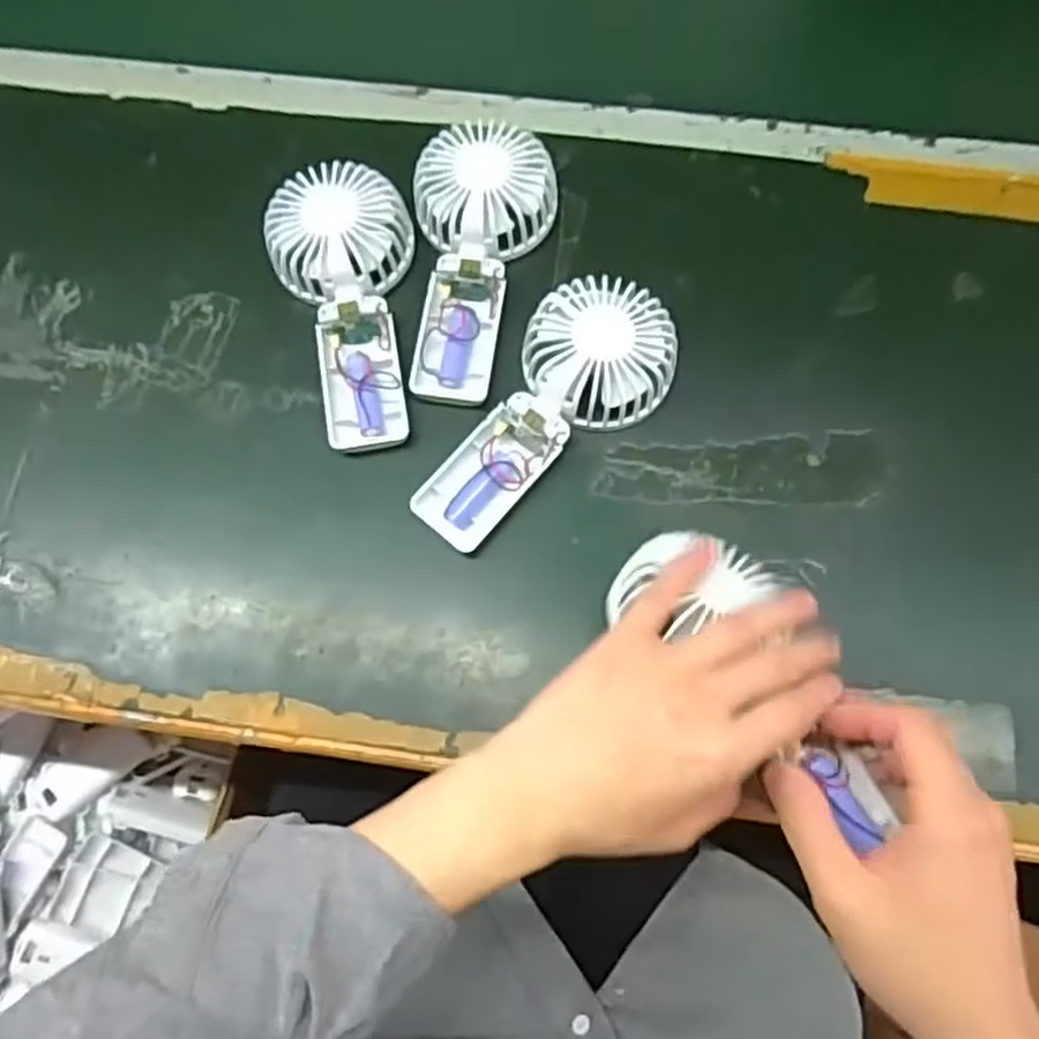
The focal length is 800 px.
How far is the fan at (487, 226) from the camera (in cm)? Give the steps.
Endpoints: (487, 121), (480, 405)
Real size ≈ 17.2 cm
Size in the image = √((487 − 480)² + (405 − 121)²) = 284 px
Depth = focal length × real size ÷ size in the image = 800 × 17.2 ÷ 284 = 48.5 cm
